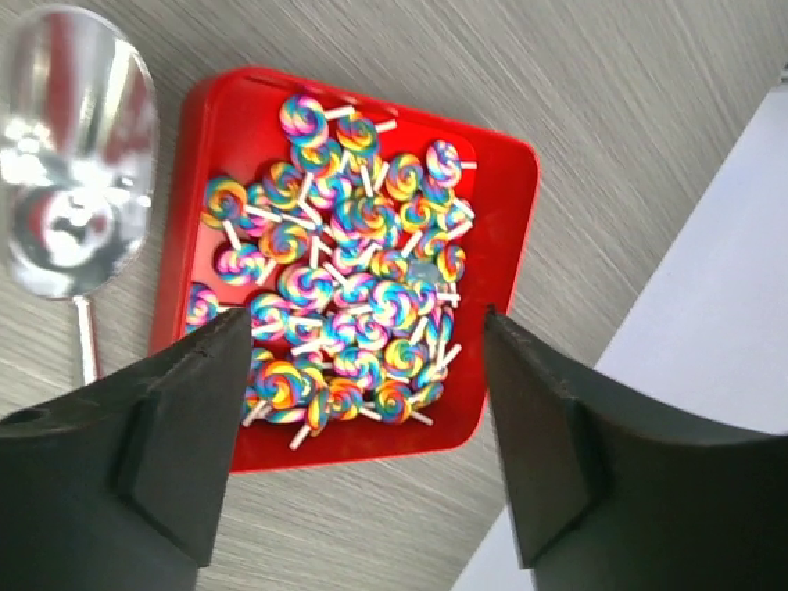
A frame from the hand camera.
Q: How far is the silver scoop at <72, 189> beyond where the jaws currently end, along the gripper axis (cm)? Leave out the unit.
A: 7.5
Q: How far laterally do the gripper fingers have to travel to be aligned with the silver scoop at <72, 189> (cm)? Leave out the unit. Positive means right.
A: -11.7
